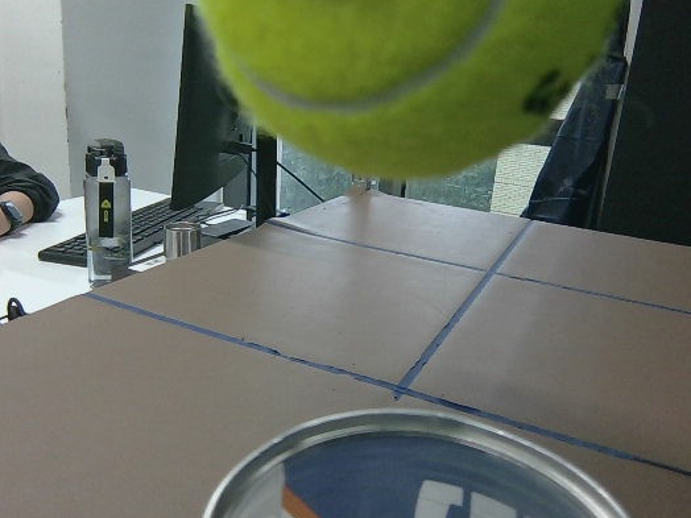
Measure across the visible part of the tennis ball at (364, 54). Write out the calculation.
Physical size ≈ 6.8 cm
Edge pixels: (216, 54), (599, 54)
Size in pixels = 599 − 216 = 383 px
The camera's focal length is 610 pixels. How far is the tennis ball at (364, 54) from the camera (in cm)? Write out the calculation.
Distance from the camera = focal length × physical size ÷ size in pixels = 610 × 6.8 ÷ 383 = 10.8 cm
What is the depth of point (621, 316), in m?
0.795
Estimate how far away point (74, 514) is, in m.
0.387
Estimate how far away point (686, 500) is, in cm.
45.0
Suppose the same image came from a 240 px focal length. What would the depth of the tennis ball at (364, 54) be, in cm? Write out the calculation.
Distance from the camera = focal length × physical size ÷ size in pixels = 240 × 6.8 ÷ 383 = 4.3 cm
